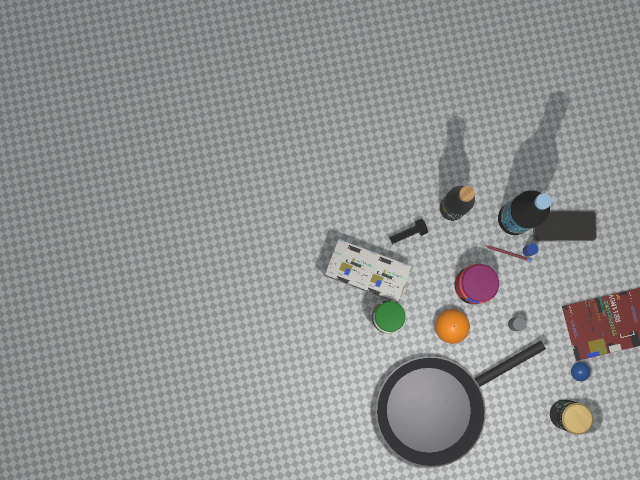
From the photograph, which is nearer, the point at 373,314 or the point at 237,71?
the point at 373,314

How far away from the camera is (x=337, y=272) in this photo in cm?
214.3

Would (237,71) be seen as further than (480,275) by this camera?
Yes

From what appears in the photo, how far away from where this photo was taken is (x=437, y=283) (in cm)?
219.9

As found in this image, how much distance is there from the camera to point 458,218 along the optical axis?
85.68 inches

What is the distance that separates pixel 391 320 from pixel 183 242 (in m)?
0.508

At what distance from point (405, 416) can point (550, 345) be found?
1.188 feet

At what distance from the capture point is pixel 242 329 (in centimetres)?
219.2

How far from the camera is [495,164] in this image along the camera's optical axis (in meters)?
2.224

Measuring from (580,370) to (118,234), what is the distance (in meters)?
1.074

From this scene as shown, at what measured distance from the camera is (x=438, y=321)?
2.139 metres

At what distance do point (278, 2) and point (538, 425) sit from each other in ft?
3.707

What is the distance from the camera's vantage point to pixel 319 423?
2172mm

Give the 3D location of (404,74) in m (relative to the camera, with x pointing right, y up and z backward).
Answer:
(0.195, 0.381, -2.245)

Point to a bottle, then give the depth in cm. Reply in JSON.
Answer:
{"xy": [457, 202], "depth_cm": 204.0}

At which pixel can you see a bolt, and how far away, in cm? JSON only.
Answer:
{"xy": [411, 231], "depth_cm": 218.7}

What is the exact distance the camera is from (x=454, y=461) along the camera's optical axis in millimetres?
2118

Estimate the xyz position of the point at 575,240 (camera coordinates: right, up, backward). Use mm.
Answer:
(576, -1, -2199)
